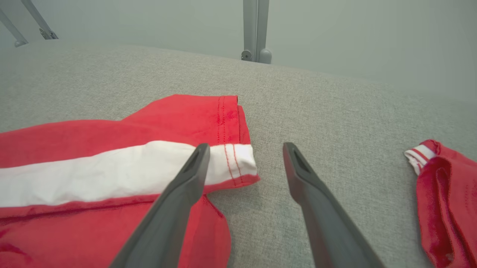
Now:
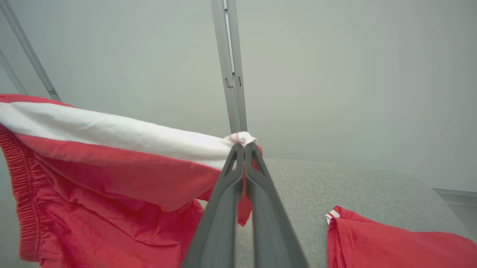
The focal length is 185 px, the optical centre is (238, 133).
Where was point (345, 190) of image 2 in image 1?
[425, 119]
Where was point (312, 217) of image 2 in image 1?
[384, 153]
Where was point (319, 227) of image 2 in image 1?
[397, 168]
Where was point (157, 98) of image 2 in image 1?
out of view
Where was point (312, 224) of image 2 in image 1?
[385, 163]
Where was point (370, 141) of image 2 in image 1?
[426, 70]
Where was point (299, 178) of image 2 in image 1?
[356, 96]
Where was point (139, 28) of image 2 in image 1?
out of view
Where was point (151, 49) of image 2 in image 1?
out of view
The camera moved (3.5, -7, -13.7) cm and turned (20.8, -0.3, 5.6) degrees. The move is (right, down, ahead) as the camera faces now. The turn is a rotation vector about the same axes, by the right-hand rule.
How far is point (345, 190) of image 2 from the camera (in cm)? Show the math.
Same point in image 1: (425, 119)
Lens distortion: too large to triangulate
Depth by eye ≈ 36.1 cm
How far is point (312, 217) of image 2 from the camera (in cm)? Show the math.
Same point in image 1: (384, 153)
Lens distortion: small
With the camera's turn undone = (384, 153) rotated by (-20.8, 0.3, -5.6) degrees = (405, 210)
Shift in x = 405 - 312 = 93 px
Pixels from centre = 405 - 238 = 167 px
Depth = (focal length × move right - pixels from centre × move ahead) / shift = (185 × 3.5 - 167 × (-13.7)) / 93 = (647.5 - (-2287.9)) / 93 = 2935.4 / 93 = 31.6 cm
